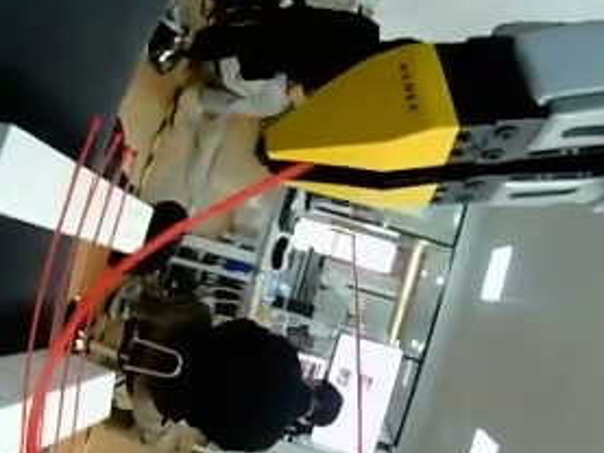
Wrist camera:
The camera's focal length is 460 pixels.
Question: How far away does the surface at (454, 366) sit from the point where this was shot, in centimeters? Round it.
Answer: 506 cm

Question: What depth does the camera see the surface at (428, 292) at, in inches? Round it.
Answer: 237 in

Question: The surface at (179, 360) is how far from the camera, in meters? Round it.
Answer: 1.56 m

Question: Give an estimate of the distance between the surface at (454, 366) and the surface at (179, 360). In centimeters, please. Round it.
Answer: 433 cm

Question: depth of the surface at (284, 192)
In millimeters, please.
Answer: 1992 mm

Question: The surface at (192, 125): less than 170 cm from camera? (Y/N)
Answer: N

